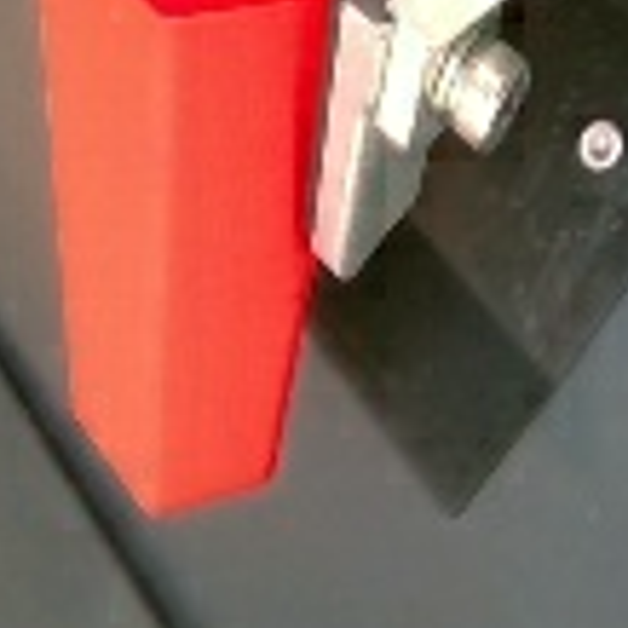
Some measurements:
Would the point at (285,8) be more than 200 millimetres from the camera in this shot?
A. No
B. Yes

A

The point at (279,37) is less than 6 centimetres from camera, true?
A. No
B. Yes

A

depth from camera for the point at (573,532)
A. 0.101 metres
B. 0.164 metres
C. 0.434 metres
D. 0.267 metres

D

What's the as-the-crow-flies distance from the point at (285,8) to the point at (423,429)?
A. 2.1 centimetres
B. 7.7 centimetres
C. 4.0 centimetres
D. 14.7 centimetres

D

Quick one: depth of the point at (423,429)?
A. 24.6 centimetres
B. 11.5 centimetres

A

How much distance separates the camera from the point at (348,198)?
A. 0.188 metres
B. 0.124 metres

B

